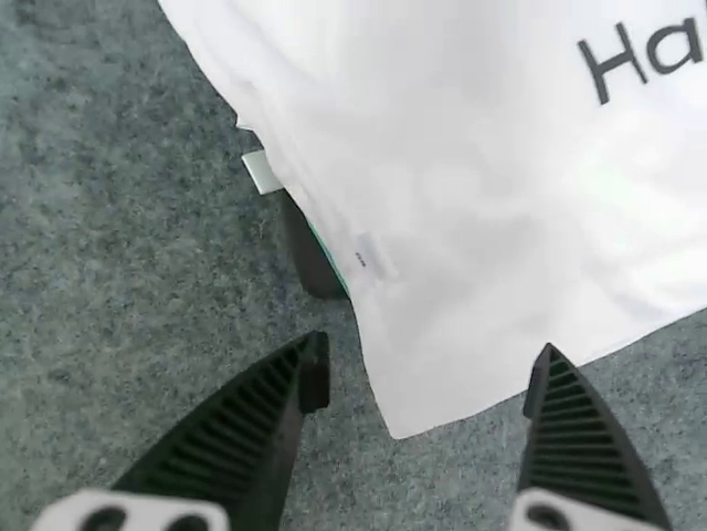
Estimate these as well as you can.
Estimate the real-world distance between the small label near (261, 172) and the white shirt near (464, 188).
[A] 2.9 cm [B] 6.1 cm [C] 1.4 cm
B

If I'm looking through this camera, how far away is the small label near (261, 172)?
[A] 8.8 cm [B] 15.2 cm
B

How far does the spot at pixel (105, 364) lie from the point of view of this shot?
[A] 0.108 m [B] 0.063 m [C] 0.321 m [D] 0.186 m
D

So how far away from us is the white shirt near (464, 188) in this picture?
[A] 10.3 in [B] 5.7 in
B

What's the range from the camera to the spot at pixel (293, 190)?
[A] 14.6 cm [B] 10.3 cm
A

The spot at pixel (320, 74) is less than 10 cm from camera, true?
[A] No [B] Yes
A

